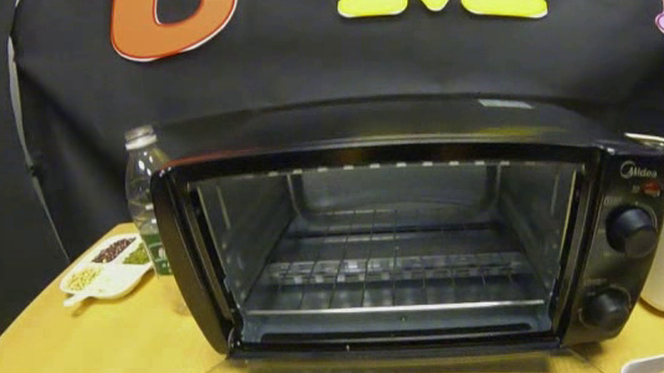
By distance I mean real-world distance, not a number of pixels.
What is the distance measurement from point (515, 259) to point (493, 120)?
0.147m

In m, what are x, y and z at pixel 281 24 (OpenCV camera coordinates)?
(-0.098, -0.319, 0.623)

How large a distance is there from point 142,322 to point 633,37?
88.3 centimetres

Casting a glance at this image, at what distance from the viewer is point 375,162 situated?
0.222 metres

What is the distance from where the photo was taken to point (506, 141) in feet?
0.678

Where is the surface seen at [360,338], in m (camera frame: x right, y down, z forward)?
(0.019, 0.129, 0.275)

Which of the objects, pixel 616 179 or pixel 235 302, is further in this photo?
pixel 235 302

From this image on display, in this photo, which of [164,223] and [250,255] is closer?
[164,223]

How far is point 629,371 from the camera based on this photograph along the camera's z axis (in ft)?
0.605

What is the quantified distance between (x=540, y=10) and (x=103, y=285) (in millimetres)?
795

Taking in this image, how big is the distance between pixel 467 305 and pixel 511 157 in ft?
0.462

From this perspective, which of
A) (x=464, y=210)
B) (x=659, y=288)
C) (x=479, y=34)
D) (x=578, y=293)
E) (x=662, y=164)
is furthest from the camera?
(x=479, y=34)

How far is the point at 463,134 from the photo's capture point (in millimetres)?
217

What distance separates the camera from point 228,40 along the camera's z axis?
0.640m

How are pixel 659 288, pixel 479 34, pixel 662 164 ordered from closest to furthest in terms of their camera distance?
pixel 662 164
pixel 659 288
pixel 479 34

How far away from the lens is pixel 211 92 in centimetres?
66.7

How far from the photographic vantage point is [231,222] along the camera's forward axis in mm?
309

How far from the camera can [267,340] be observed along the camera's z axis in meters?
0.288

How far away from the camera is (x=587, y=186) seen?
0.666 ft

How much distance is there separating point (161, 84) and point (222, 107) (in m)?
0.144

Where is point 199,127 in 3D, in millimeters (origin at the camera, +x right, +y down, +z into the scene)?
(-239, -132, 684)

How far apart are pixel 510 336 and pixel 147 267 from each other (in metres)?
0.444

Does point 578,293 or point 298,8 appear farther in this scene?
point 298,8
